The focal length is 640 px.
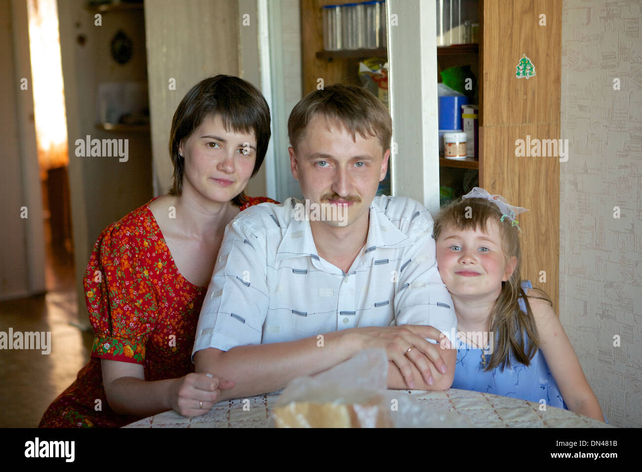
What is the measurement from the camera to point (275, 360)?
4.19ft

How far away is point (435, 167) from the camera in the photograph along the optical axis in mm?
1800

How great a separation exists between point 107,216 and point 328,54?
6.32 ft

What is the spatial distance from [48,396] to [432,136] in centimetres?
220

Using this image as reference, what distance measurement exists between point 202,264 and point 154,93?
1.51m

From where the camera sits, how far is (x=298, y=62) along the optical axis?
2.70 m

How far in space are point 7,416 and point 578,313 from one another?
2.32 meters

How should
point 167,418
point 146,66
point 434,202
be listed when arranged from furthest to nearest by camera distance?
1. point 146,66
2. point 434,202
3. point 167,418

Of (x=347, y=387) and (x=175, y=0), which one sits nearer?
(x=347, y=387)

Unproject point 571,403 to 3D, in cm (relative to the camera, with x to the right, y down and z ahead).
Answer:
(57, 38, 148)

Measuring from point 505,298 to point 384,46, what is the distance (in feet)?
3.44

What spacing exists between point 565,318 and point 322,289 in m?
0.91

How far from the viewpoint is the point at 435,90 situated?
1775mm

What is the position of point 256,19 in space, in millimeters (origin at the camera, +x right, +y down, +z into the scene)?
(-268, -897, 2664)

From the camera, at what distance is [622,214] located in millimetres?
1801

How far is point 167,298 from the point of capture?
1.68 m

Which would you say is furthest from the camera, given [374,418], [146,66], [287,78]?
[146,66]

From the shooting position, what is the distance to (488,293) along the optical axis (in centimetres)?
154

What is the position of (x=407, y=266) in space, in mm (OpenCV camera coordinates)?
(202, 72, 1506)

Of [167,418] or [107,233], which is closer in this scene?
[167,418]

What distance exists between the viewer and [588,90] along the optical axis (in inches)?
73.1

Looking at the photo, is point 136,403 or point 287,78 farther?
point 287,78

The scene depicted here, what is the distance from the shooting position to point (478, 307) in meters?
1.56
